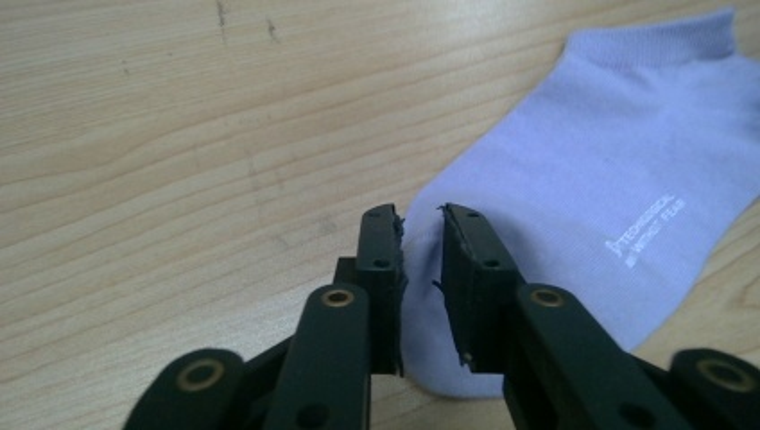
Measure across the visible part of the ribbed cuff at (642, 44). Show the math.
Actual span ~ 6.3 cm
Endpoints: (574, 55), (732, 32)
Apparent span = sqrt((732 - 574)**2 + (55 - 32)**2) = 160 px
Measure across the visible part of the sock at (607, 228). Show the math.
Actual span ~ 8.3 cm
Endpoints: (498, 124), (682, 300)
Apparent span = sqrt((682 - 498)**2 + (300 - 124)**2) = 255 px
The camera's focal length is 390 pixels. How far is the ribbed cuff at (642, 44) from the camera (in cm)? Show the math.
Distance = focal length * actual span / apparent span = 390 * 6.3 / 160 = 15.4 cm
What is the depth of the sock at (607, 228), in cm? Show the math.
Distance = focal length * actual span / apparent span = 390 * 8.3 / 255 = 12.7 cm
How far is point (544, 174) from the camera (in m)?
0.14
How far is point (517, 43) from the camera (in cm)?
17.1
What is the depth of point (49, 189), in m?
0.14
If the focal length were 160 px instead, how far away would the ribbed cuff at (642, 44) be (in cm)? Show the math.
Distance = focal length * actual span / apparent span = 160 * 6.3 / 160 = 6.3 cm
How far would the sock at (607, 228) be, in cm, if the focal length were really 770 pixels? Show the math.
Distance = focal length * actual span / apparent span = 770 * 8.3 / 255 = 25.1 cm
